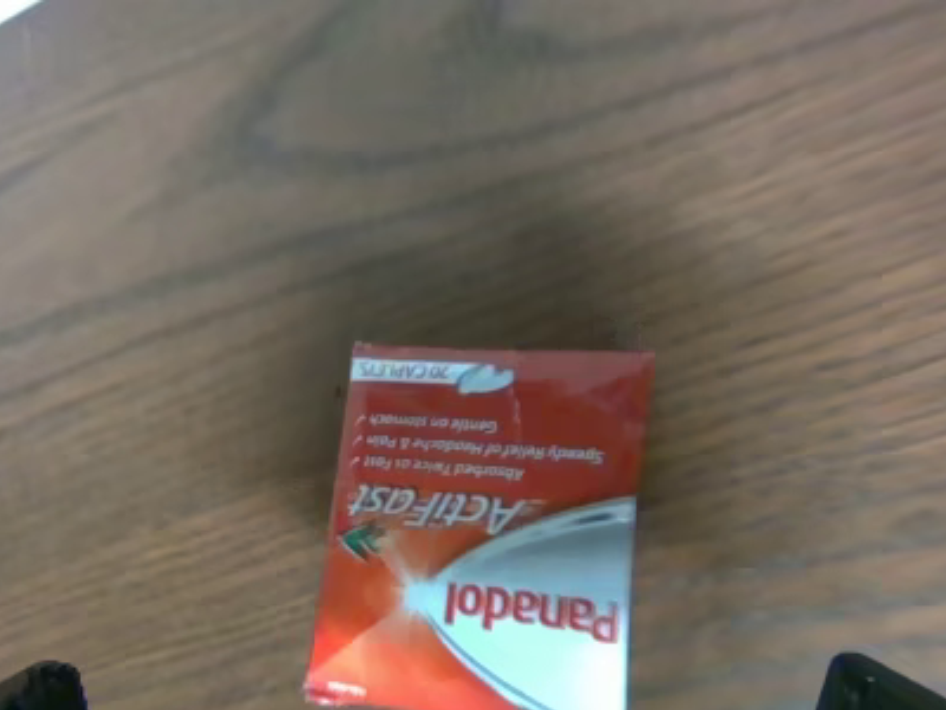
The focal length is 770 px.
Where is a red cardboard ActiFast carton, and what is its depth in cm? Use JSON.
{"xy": [471, 607], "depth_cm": 16.7}
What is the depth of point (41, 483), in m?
0.25
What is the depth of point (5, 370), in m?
0.26
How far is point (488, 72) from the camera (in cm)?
23.1
